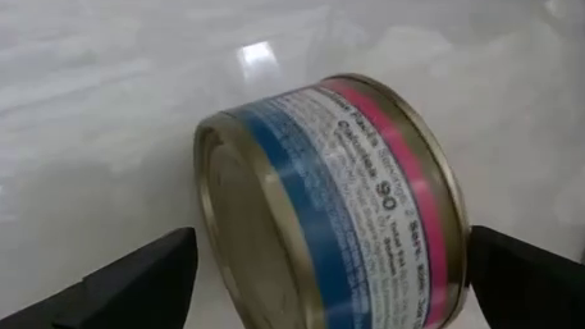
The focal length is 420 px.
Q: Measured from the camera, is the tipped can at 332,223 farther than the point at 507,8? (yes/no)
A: No
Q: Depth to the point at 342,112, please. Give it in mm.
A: 102 millimetres
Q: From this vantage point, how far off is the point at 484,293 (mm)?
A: 95 millimetres
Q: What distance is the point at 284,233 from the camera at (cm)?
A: 8.6 centimetres
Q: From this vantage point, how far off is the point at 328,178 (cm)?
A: 9.1 centimetres
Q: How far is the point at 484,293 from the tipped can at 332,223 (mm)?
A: 40 millimetres
